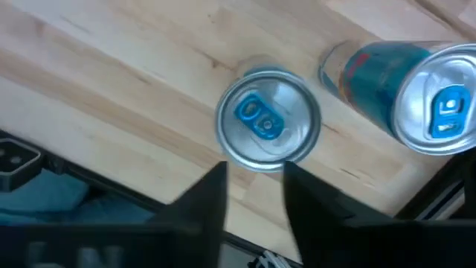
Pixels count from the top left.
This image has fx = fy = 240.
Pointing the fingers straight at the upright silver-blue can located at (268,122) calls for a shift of 1 centimeter to the right and 2 centimeters up.
